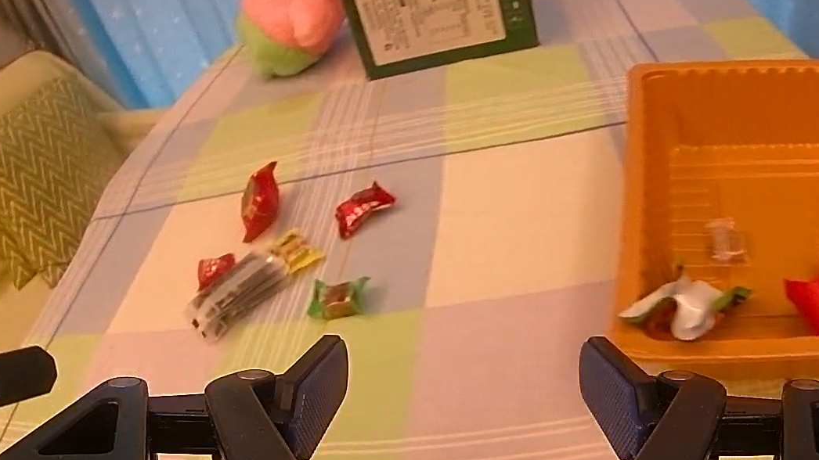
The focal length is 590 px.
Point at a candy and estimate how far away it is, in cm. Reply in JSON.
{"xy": [362, 205], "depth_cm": 47.1}
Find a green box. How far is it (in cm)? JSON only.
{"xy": [454, 0], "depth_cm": 61.0}
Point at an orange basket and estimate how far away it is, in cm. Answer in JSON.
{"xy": [815, 156], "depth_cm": 40.5}
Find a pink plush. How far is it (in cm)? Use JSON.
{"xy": [293, 4], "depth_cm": 67.6}
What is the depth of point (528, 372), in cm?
33.4
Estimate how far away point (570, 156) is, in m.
0.480
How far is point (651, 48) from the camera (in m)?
0.583
